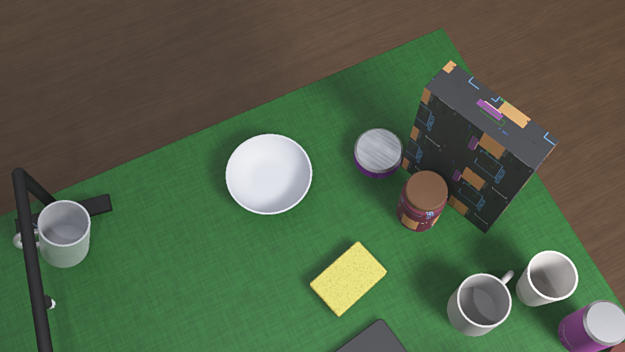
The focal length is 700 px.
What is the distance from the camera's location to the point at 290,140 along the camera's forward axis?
1.21 metres

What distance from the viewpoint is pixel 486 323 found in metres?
1.12

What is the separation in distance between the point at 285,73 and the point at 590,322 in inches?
61.08

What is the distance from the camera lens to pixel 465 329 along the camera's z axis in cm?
109.0

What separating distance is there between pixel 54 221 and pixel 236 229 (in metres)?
0.29

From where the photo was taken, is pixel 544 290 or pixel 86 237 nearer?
pixel 86 237

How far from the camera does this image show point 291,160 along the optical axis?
1.22 m

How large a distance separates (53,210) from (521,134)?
0.70 meters

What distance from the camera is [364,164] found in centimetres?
119.2

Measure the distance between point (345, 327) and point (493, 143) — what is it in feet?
1.30

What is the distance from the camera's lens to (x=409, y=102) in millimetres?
1274

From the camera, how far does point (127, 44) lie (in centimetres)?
241.4

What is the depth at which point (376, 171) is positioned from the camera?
1.19 meters

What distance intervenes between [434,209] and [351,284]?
0.601 ft

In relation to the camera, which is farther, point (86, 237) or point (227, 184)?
point (227, 184)

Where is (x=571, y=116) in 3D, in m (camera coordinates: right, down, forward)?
(0.858, -0.197, 2.300)

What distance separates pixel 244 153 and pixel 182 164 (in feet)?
0.37

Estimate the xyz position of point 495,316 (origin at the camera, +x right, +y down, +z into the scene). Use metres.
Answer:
(0.296, 0.228, 1.128)

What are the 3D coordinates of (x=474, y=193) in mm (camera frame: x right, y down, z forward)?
(254, 27, 1093)

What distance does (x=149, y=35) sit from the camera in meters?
2.43
